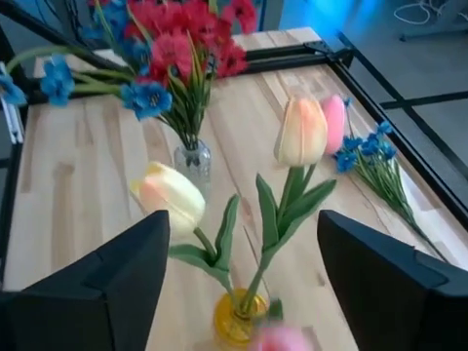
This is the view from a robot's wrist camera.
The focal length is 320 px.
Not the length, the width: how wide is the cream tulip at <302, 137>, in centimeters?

Just about 3.1 cm.

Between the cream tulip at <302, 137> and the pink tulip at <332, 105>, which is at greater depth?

It would be the pink tulip.

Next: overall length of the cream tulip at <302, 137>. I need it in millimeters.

Roughly 45 mm.

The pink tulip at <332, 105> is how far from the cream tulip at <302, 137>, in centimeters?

Close to 5.8 cm.

